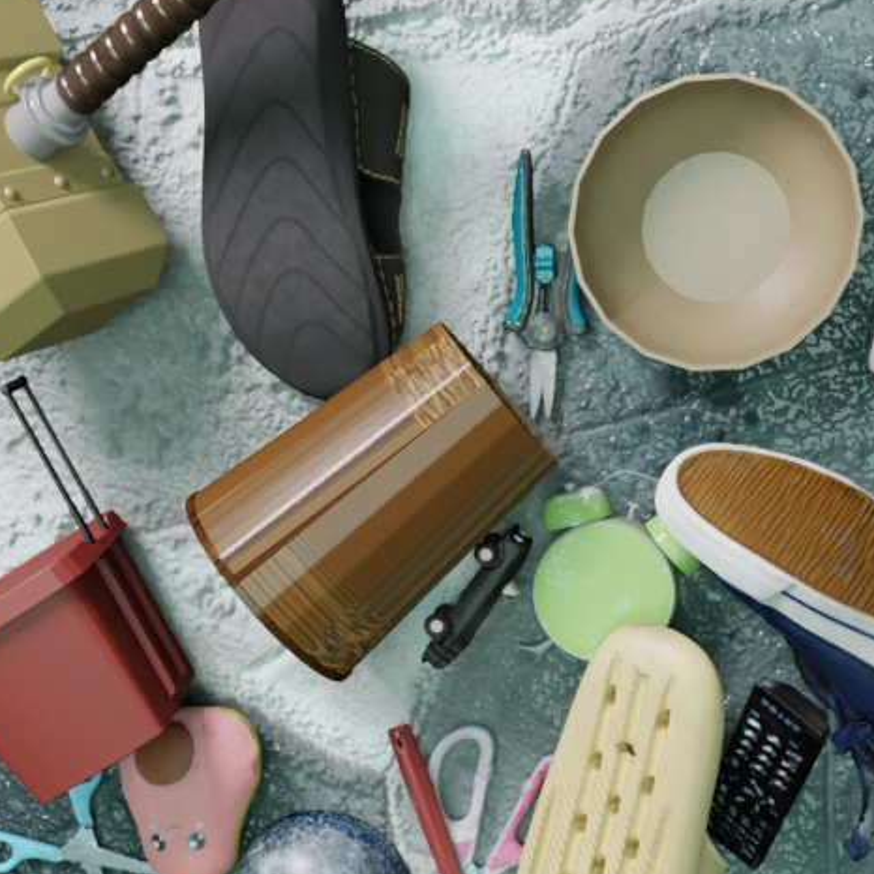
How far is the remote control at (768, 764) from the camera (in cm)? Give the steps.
Opposite edges: (800, 692), (721, 850)
True size parallel to the image plane ≈ 9.6 cm
Size in pixels = √((800 − 721)² + (850 − 692)²) = 177 px
Focal length ≈ 1720 px
Distance from the camera = focal length × true size ÷ size in pixels = 1720 × 9.6 ÷ 177 = 93.3 cm
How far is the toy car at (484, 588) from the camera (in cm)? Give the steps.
Opposite edges: (522, 526), (425, 662)
True size parallel to the image plane ≈ 9.5 cm
Size in pixels = √((522 − 425)² + (662 − 526)²) = 167 px
Distance from the camera = focal length × true size ÷ size in pixels = 1720 × 9.5 ÷ 167 = 97.8 cm
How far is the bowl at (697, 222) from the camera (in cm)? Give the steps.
Opposite edges: (716, 74), (716, 370)
True size parallel to the image plane ≈ 15.8 cm
Size in pixels = 370 − 74 = 296 px
Distance from the camera = focal length × true size ÷ size in pixels = 1720 × 15.8 ÷ 296 = 91.8 cm
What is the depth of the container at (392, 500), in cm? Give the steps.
Opposite edges: (246, 609), (500, 388)
True size parallel to the image plane ≈ 18.3 cm
Size in pixels = √((500 − 246)² + (609 − 388)²) = 337 px
Distance from the camera = focal length × true size ÷ size in pixels = 1720 × 18.3 ÷ 337 = 93.4 cm
